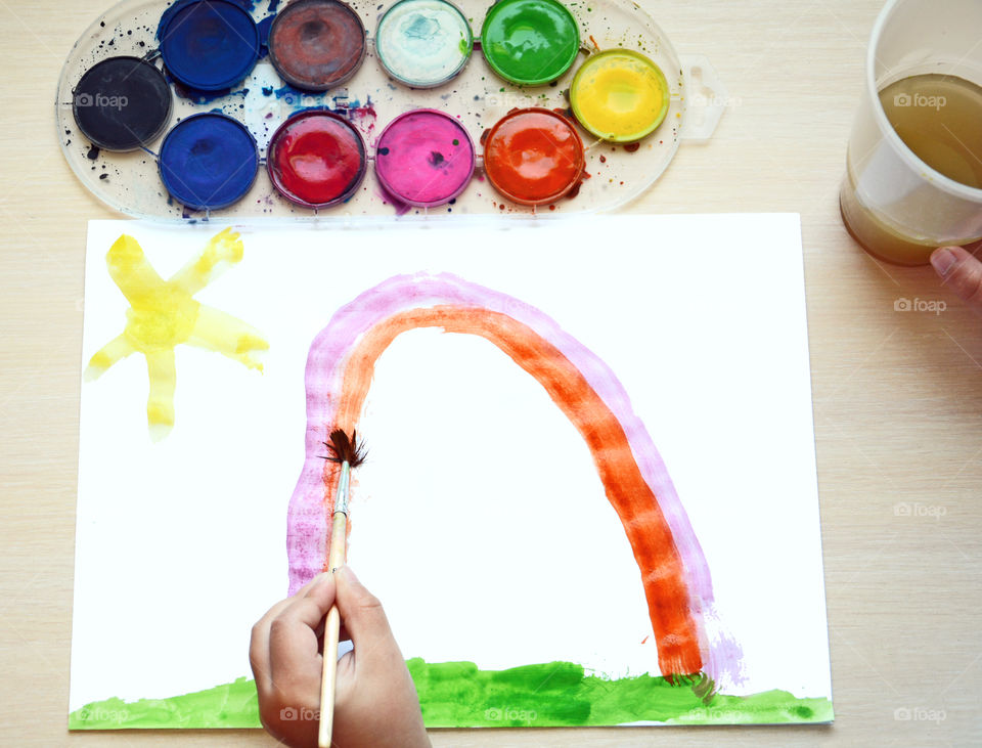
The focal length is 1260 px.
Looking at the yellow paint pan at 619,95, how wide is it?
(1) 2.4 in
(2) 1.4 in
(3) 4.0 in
(2)
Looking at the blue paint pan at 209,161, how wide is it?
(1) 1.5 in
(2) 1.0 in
(1)
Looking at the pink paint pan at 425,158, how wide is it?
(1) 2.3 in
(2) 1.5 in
(2)
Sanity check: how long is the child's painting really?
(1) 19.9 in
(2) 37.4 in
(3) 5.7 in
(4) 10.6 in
(4)
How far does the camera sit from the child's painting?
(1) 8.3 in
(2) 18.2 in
(2)
